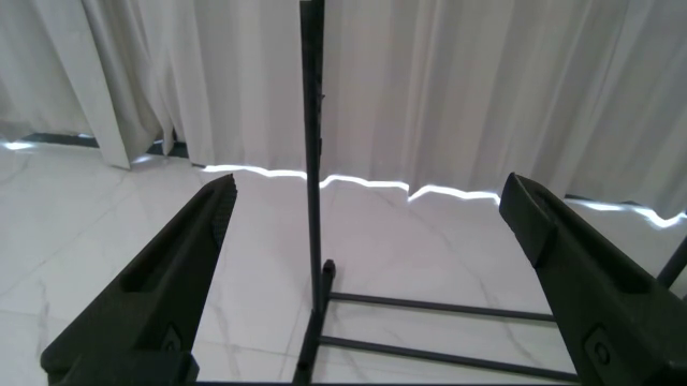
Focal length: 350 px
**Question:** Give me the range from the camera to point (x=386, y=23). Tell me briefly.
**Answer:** Roughly 1.16 m from the viewpoint.

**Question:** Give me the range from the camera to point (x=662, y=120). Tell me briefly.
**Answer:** Roughly 1.21 m from the viewpoint.

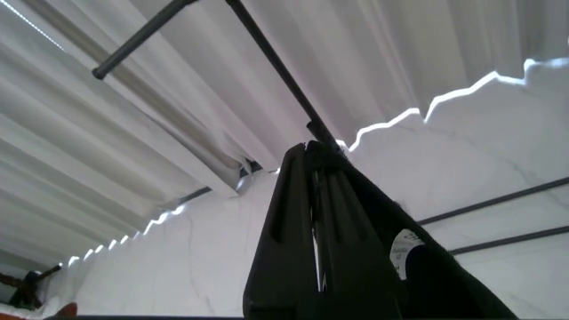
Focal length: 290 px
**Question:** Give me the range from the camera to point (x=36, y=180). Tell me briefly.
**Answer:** Roughly 1.86 m from the viewpoint.

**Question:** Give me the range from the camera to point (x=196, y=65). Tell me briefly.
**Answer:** Roughly 1.33 m from the viewpoint.

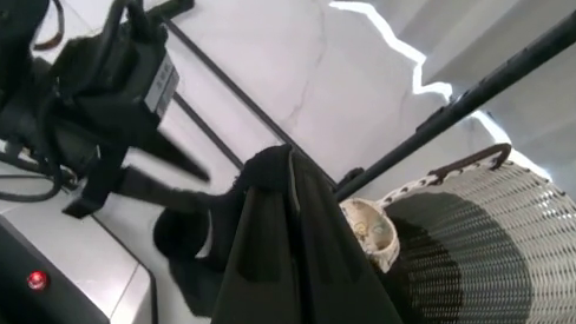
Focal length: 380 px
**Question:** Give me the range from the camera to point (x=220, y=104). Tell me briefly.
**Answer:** Roughly 1.05 m from the viewpoint.

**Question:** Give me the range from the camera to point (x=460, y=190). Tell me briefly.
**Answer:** Roughly 0.77 m from the viewpoint.

